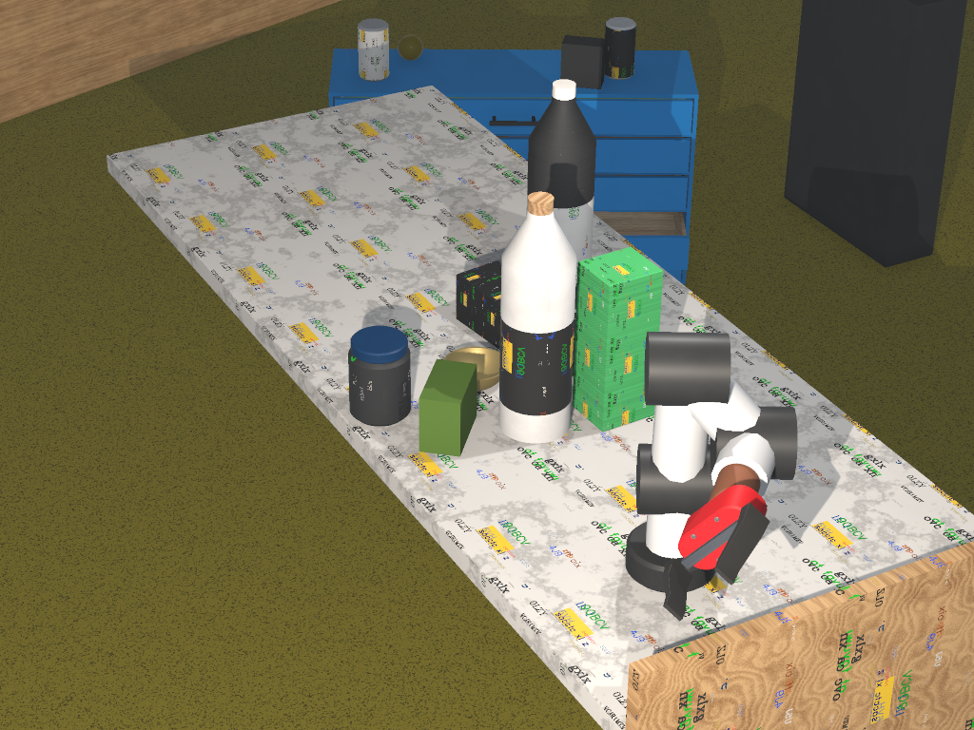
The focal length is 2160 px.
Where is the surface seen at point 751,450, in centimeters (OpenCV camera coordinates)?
(27.0, 8.7, 220.5)

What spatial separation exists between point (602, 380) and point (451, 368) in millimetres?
183

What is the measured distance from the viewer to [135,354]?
15.082ft

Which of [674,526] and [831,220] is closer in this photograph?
[674,526]

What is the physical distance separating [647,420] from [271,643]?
52.11 inches

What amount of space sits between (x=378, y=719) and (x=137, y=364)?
1249mm

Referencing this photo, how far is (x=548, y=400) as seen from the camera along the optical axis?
2.585m

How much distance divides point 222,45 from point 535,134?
11.044 ft

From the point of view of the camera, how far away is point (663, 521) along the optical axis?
2340 mm

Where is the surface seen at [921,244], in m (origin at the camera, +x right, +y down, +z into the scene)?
(1.000, -0.277, 4.976)

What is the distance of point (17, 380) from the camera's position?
4.501 metres

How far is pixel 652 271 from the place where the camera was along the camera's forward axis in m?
2.559

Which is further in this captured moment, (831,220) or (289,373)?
(831,220)

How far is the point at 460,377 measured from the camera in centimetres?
259.7

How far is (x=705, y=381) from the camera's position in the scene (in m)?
2.201

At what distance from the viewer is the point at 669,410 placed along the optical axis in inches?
88.32
